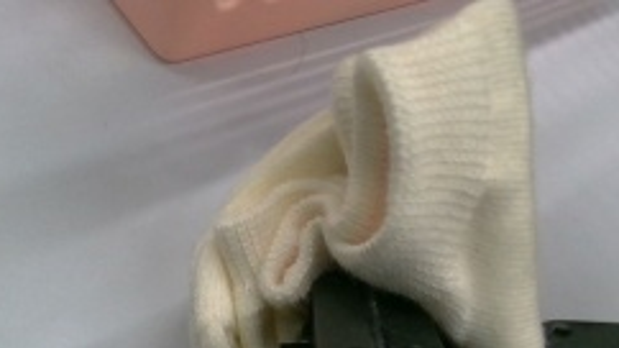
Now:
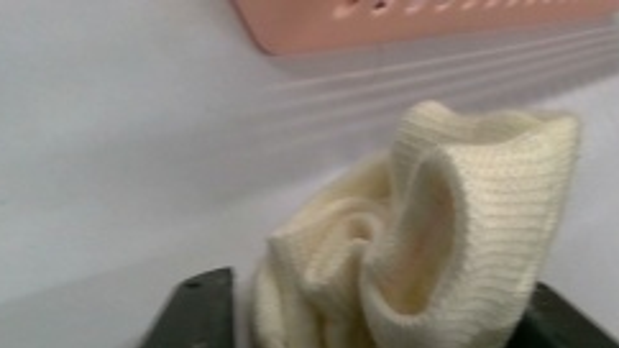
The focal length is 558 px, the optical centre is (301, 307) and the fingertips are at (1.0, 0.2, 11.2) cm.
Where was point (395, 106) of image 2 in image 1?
[325, 90]
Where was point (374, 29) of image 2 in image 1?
[284, 16]
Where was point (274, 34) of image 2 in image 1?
[166, 39]
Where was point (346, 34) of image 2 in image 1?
[251, 27]
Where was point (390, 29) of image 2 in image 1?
[304, 13]
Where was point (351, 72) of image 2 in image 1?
[270, 66]
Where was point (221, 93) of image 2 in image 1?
[118, 108]
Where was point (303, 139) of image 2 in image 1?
[217, 138]
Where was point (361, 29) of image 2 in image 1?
[265, 17]
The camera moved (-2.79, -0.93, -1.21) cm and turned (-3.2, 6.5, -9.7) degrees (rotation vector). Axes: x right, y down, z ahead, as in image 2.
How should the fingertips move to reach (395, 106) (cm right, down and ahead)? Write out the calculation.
Same point in image 1: (325, 90)
Lens distortion: small
Corrected for the turn = (325, 90) rotated by (3.2, -6.5, 9.7) degrees = (301, 56)
Shift in x = 301 - 395 = -94 px
Pixels from centre = 301 - 301 = 0 px
Depth = (focal length × move right - pixels from centre × move ahead) / shift = (558 × (-2.79) - 0 × (-1.21)) / (-94) = (-1556.82 - 0) / (-94) = -1556.82 / (-94) = 16.6 cm
Right of the camera = (x - centre x) × depth / focal length = (395 - 301) × 16.6 / 558 = 2.8 cm
Down from the camera = (y - centre y) × depth / focal length = (106 - 307) × 16.6 / 558 = -6.0 cm
Offset = (right, down, depth) - fingertips = (2.8, -6.0, 16.6) - (1.0, 0.2, 11.2) = (1.8, -6.2, 5.4) cm
Between the fingers? no
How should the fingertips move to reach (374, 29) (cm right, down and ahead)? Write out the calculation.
Same point in image 1: (284, 16)
Lens distortion: small
Corrected for the turn = (284, 16) rotated by (3.2, -6.5, 9.7) degrees = (273, -30)
Shift in x = 273 - 374 = -101 px
Pixels from centre = 273 - 301 = -28 px
Depth = (focal length × move right - pixels from centre × move ahead) / shift = (558 × (-2.79) - (-28) × (-1.21)) / (-101) = (-1556.82 - 33.88) / (-101) = -1590.7 / (-101) = 15.7 cm
Right of the camera = (x - centre x) × depth / focal length = (374 - 301) × 15.7 / 558 = 2.1 cm
Down from the camera = (y - centre y) × depth / focal length = (29 - 307) × 15.7 / 558 = -7.8 cm
Offset = (right, down, depth) - fingertips = (2.1, -7.8, 15.7) - (1.0, 0.2, 11.2) = (1.1, -8.0, 4.5) cm
Between the fingers? no
